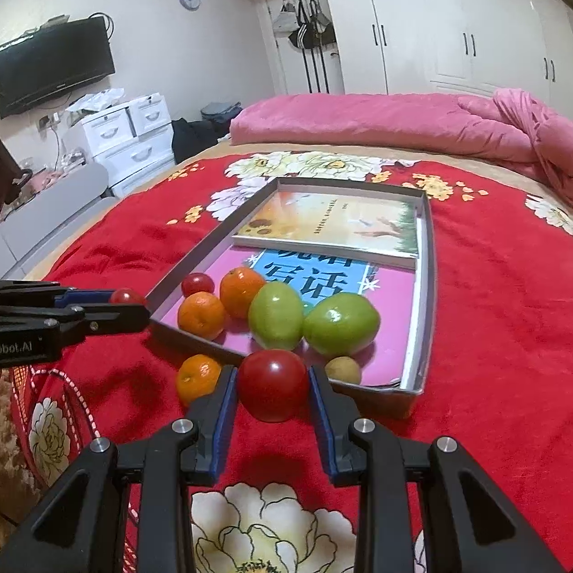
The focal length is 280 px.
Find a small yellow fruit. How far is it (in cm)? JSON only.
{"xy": [344, 369], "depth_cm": 16.1}
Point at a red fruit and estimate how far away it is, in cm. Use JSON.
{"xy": [273, 385], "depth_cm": 10.2}
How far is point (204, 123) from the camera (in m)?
1.48
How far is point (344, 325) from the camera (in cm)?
16.8
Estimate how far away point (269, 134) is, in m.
0.72
